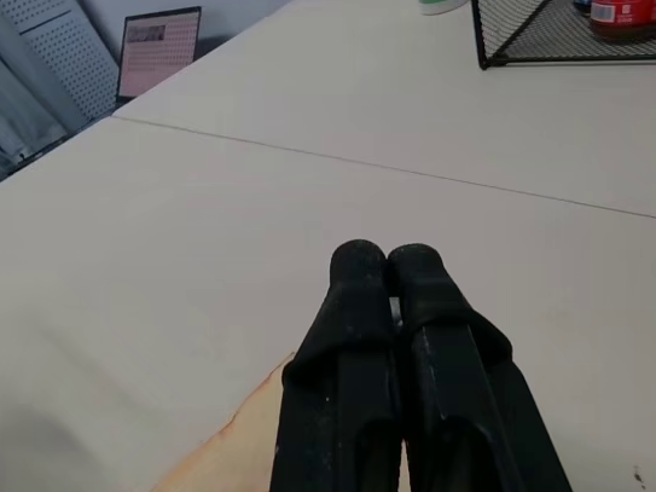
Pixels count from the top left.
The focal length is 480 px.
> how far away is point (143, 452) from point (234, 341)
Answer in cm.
7 centimetres
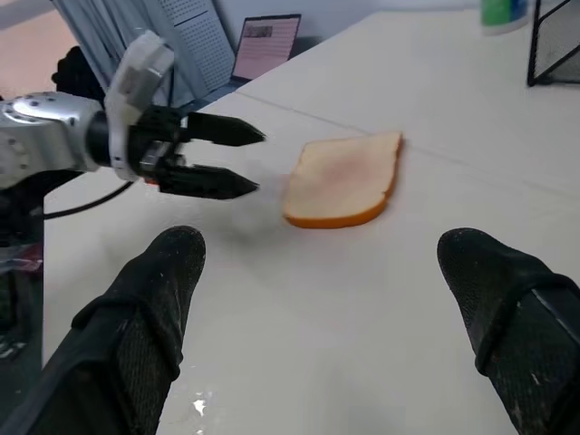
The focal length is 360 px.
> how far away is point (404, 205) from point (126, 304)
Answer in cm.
28 centimetres
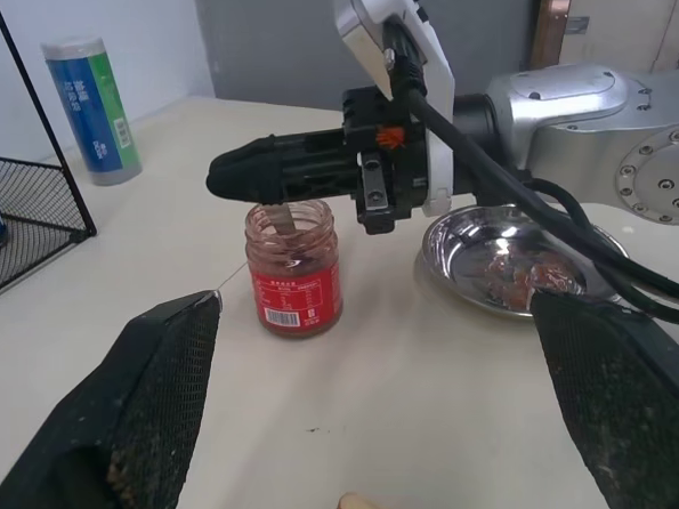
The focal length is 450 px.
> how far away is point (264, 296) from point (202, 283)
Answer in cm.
9 centimetres
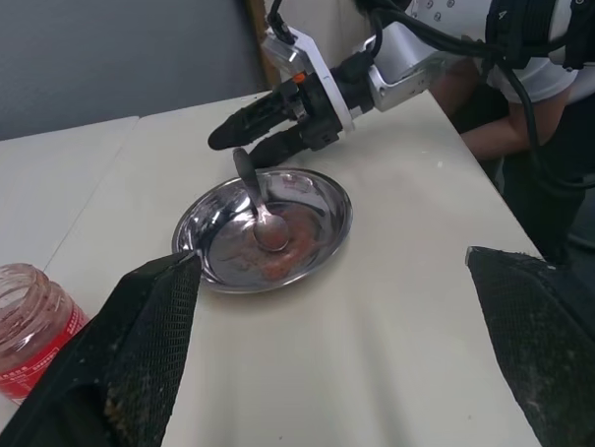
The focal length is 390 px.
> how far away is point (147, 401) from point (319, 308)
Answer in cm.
21 centimetres
